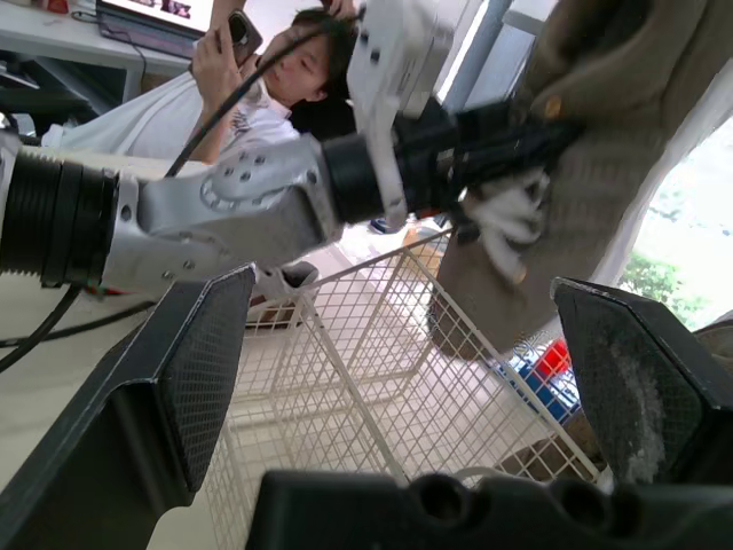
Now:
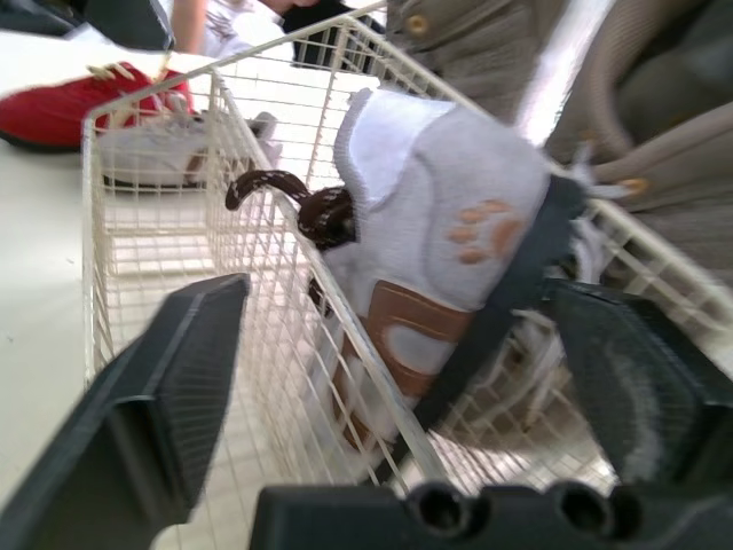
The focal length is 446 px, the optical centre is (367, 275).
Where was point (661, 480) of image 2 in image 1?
on the gripper
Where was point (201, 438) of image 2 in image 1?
on the gripper
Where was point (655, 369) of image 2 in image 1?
on the gripper
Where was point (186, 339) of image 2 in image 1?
on the gripper
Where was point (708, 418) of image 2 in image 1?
on the gripper
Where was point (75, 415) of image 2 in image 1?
on the gripper
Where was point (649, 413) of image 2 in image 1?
on the gripper
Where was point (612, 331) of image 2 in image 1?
on the gripper
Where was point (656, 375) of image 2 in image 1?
on the gripper
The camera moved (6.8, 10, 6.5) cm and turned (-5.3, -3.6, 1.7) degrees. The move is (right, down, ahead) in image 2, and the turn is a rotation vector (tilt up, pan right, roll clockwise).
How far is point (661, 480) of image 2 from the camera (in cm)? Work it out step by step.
Same point in image 1: it moves with the camera, so can't triangulate
Depth ~ 6.5 cm
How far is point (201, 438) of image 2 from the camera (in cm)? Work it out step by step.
Same point in image 1: it moves with the camera, so can't triangulate
Depth ~ 7.2 cm
